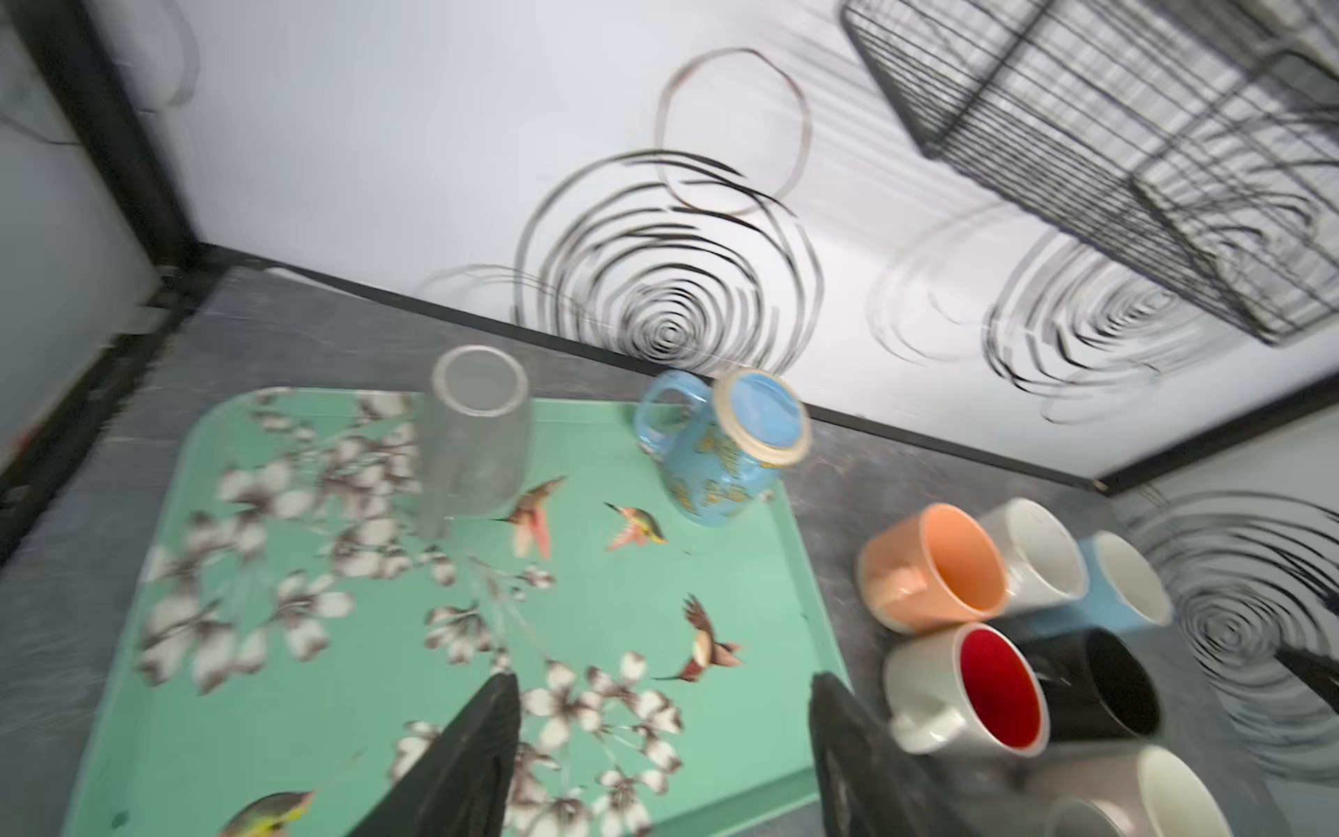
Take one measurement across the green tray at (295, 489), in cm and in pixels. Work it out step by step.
True size ~ 45.4 cm
Edge pixels: (130, 612), (824, 612)
Size in the image = 824 - 130 = 694 px
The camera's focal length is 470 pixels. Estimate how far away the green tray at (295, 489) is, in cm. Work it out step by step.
Depth = focal length * true size / size in the image = 470 * 45.4 / 694 = 30.7 cm
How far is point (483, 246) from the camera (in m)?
0.431
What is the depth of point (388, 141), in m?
0.364
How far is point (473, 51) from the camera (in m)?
0.324
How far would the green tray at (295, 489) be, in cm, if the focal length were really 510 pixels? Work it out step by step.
Depth = focal length * true size / size in the image = 510 * 45.4 / 694 = 33.4 cm
